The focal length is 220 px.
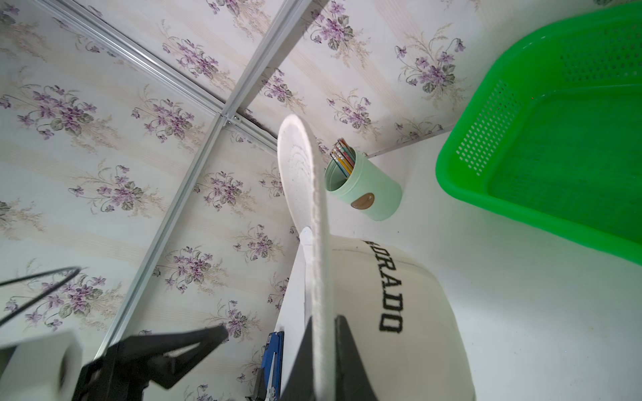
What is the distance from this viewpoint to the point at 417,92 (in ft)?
1.589

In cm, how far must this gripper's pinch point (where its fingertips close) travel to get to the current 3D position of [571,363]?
34.0

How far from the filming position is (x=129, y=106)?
0.584m

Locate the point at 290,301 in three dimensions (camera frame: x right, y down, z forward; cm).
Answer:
(-10.2, 29.8, 70.1)

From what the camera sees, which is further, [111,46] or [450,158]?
[111,46]

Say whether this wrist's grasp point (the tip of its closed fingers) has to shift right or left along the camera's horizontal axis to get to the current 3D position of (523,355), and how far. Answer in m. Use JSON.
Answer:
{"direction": "right", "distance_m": 0.250}

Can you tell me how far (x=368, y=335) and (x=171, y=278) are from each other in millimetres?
692

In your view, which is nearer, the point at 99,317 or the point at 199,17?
the point at 199,17

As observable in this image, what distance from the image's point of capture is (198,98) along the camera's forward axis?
66.2cm

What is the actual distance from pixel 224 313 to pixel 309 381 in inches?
29.17

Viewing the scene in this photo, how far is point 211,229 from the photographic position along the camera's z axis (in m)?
0.680

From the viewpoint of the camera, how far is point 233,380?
0.678 meters

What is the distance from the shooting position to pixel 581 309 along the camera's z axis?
261 millimetres

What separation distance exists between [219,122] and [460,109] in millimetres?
647

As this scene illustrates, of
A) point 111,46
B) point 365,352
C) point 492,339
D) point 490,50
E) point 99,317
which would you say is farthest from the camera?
point 111,46

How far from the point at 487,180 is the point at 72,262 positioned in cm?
86.5

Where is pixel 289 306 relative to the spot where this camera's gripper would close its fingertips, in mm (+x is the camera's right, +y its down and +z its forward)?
(-105, 259, 597)

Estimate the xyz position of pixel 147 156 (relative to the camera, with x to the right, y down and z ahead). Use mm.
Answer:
(-469, -107, 598)

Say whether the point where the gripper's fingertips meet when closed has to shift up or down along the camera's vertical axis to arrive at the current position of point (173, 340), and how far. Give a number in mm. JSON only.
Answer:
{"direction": "down", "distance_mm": 66}

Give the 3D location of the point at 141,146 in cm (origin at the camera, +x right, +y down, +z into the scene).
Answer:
(-47.9, -12.9, 59.3)

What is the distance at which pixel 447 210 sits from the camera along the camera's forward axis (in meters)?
0.430

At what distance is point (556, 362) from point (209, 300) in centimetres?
73.4

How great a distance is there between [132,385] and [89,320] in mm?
495

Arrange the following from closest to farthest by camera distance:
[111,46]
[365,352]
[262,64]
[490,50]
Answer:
1. [365,352]
2. [490,50]
3. [262,64]
4. [111,46]

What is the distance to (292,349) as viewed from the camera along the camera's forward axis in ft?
1.999

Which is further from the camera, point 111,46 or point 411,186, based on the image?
point 111,46

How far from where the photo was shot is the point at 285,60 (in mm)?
524
